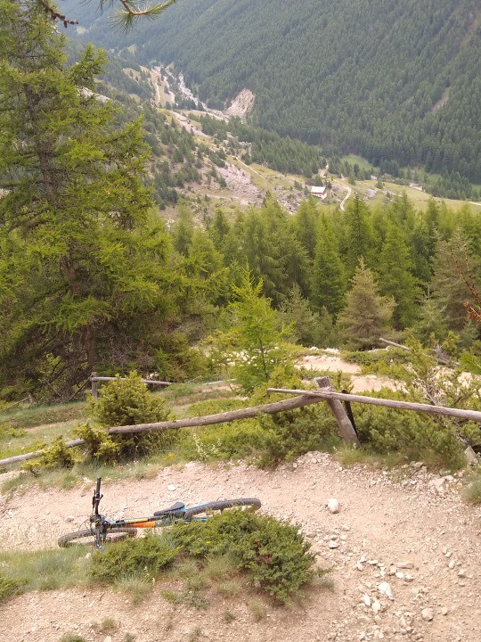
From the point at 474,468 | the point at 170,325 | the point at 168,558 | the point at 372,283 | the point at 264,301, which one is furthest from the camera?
the point at 372,283

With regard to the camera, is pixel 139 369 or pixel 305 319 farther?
pixel 305 319

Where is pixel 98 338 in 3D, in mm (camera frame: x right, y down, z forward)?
(-4254, 478, 15648)

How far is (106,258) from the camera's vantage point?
13.2 m

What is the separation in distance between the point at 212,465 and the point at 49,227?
7.64 m

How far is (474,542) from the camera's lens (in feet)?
18.8

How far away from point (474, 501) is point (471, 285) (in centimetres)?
421

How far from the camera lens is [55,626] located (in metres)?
4.95

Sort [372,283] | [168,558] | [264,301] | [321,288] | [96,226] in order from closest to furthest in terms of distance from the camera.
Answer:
[168,558] < [264,301] < [96,226] < [372,283] < [321,288]

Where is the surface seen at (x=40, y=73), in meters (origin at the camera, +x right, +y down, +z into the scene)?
(-4.82, -5.97, 11.99)

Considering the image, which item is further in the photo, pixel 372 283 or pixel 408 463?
pixel 372 283

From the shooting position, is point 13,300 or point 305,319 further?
point 305,319

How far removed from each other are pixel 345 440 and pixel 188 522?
9.49 ft

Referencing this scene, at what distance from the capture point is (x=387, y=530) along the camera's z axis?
628 centimetres

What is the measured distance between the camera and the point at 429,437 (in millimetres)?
7107

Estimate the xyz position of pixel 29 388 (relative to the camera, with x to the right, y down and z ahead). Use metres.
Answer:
(-6.17, 1.92, 15.55)

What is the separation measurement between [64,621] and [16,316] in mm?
10880

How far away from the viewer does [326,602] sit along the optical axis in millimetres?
5350

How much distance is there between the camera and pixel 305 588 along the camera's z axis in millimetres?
5420

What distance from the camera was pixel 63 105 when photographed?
13117 mm

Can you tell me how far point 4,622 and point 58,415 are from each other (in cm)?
939

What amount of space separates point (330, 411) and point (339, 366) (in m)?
10.6

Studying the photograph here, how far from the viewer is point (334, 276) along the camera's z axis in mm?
38140
